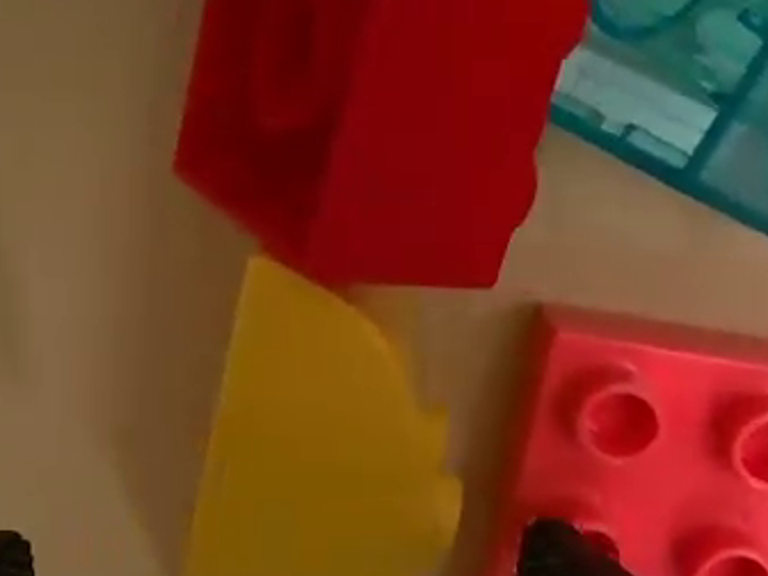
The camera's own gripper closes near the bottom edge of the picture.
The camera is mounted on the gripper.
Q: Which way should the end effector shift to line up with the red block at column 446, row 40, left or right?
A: Right.
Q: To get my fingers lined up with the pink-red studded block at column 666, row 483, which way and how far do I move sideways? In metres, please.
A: Right: 0.042 m.
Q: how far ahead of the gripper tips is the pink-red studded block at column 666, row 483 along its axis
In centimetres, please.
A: 0.5 cm.
